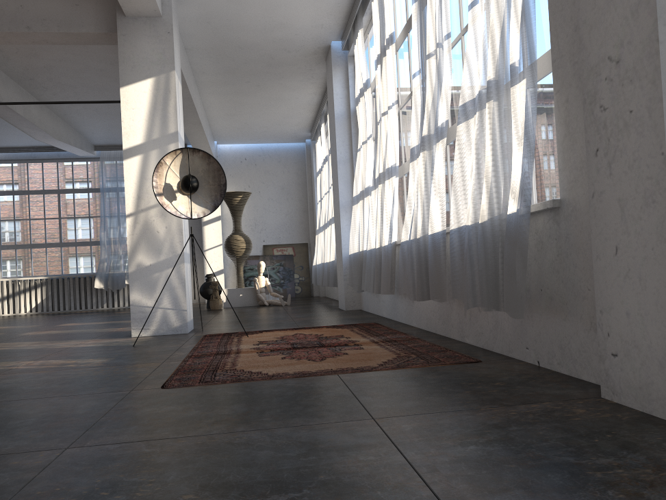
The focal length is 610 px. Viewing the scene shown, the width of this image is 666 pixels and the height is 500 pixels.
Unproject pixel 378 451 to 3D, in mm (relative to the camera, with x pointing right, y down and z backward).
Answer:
(142, 629, -1883)

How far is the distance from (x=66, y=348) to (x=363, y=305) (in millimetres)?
4215

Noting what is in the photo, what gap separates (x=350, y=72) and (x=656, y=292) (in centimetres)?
757

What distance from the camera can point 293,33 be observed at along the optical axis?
28.3 feet

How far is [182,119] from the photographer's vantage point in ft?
23.7

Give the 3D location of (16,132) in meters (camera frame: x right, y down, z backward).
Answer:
(-6.80, -2.52, -13.38)

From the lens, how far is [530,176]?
294cm

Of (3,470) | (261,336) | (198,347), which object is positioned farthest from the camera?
(261,336)

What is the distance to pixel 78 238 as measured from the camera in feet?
49.5

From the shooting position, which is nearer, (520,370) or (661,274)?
(661,274)

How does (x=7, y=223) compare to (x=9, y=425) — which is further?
(x=7, y=223)

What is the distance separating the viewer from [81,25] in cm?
681

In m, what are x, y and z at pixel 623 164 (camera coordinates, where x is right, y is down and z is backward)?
(1.07, -0.32, -2.20)

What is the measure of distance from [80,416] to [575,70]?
2698mm

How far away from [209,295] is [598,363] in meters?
10.3

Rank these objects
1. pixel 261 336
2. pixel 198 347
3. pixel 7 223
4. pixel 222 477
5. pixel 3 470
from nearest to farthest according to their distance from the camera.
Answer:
1. pixel 222 477
2. pixel 3 470
3. pixel 198 347
4. pixel 261 336
5. pixel 7 223

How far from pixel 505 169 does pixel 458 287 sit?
86 cm

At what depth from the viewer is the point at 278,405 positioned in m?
2.64

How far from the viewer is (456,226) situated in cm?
385

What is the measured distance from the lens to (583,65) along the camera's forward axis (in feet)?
7.99

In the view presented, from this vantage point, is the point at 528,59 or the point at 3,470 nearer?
the point at 3,470

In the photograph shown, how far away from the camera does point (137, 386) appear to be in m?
3.37

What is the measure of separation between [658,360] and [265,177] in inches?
558
